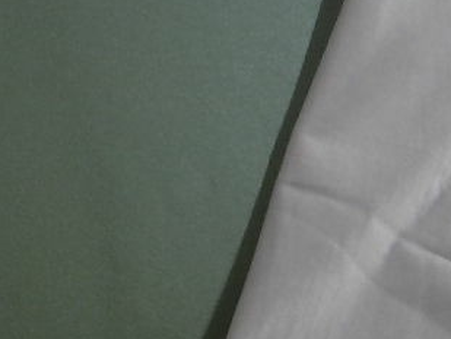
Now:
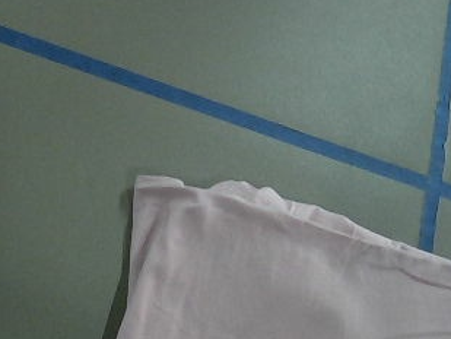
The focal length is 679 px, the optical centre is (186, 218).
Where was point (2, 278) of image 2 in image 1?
out of view
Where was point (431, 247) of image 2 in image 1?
out of view
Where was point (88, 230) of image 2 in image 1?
out of view
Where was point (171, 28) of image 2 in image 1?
out of view
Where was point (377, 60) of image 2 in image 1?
out of view
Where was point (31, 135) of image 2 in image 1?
out of view
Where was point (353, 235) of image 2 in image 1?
out of view
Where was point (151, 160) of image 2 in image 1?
out of view
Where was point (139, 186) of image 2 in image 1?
out of view
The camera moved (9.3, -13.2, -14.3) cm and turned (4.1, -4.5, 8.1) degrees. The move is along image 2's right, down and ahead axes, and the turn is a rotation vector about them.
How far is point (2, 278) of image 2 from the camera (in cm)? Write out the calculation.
Match in image 1: out of view, so can't triangulate
Depth by eye ≈ 34.3 cm
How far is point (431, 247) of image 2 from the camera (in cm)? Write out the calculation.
Match in image 1: out of view, so can't triangulate
Depth by eye ≈ 40.5 cm
